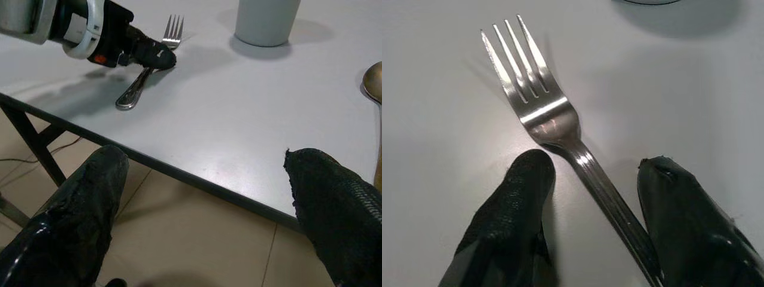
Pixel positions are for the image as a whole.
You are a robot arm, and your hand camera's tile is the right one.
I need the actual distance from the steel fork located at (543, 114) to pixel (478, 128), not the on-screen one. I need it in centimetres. Looks like 3.3 cm.
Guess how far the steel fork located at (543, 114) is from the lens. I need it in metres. Close to 0.107 m.
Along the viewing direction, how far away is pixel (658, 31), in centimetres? Around 13.2 cm.
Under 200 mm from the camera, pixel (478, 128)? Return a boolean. true
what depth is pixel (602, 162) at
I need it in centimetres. About 10.5 cm from the camera.
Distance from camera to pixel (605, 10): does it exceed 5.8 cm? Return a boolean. true
